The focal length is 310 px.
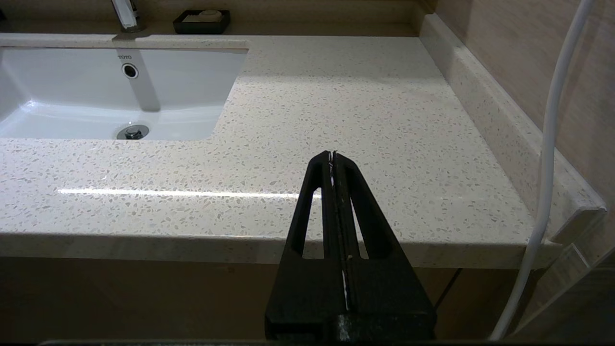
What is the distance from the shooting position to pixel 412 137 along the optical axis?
0.32 metres

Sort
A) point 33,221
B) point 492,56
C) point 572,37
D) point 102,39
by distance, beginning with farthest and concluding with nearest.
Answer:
point 102,39, point 492,56, point 33,221, point 572,37

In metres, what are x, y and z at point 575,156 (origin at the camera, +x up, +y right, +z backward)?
(0.013, 0.198, -0.228)

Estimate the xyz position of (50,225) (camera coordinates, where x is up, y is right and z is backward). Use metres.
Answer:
(-0.041, -0.210, -0.249)

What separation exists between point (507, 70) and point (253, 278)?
12.73 inches

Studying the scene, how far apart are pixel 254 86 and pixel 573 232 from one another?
0.37 m

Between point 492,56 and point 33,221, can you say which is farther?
point 492,56

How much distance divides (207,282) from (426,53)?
450 mm

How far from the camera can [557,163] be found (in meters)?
0.23

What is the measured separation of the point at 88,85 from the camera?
2.016 ft

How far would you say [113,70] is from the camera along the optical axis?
59.5 cm

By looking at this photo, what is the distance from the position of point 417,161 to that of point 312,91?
0.18 metres

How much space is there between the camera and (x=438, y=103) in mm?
373

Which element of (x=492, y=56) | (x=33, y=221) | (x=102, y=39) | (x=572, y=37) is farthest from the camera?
(x=102, y=39)

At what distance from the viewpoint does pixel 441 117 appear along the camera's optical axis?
0.35 meters

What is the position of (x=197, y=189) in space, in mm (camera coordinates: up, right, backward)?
(-13, -100, -276)

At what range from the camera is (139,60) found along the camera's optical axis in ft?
1.90

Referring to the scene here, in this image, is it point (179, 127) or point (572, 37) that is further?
point (179, 127)

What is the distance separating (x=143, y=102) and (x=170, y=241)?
1.619 ft

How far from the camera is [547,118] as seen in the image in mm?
225

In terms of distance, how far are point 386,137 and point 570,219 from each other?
0.544 ft

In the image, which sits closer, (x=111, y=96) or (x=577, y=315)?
(x=577, y=315)

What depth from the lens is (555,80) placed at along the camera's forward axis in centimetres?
21.7
